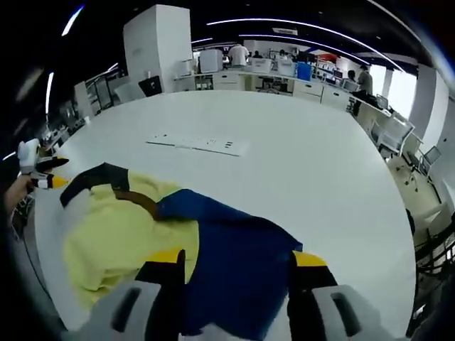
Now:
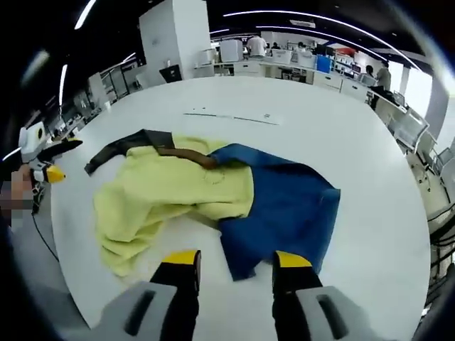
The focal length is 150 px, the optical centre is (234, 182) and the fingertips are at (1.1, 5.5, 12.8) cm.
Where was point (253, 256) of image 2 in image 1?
[202, 318]
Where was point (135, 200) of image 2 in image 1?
[91, 261]
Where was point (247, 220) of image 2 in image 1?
[188, 286]
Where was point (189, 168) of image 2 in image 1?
[140, 217]
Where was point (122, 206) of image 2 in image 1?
[84, 261]
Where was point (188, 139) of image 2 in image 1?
[142, 181]
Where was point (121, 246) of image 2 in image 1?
[90, 293]
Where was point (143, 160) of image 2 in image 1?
[102, 203]
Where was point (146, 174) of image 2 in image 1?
[102, 223]
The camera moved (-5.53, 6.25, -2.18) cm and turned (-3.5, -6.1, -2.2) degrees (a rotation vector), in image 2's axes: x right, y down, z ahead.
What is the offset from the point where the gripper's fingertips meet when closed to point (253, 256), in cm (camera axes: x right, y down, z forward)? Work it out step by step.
Match in image 1: (202, 318)
Lens distortion: too large to triangulate
Estimated depth ~ 13.3 cm
Right of the camera ~ 1.8 cm
Down from the camera ~ 7.2 cm
Offset = (right, down, depth) - fingertips = (1.8, 7.2, 13.3) - (1.1, 5.5, 12.8) = (0.7, 1.7, 0.5) cm
Is that point where the fingertips would close? maybe
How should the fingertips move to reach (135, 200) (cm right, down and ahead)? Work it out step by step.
Match in image 1: (91, 261)
Lens distortion: too large to triangulate
Estimated depth ~ 14.3 cm
Right of the camera ~ -11.3 cm
Down from the camera ~ 2.1 cm
Offset = (right, down, depth) - fingertips = (-11.3, 2.1, 14.3) - (1.1, 5.5, 12.8) = (-12.4, -3.4, 1.5) cm
Is that point where the fingertips would close? no
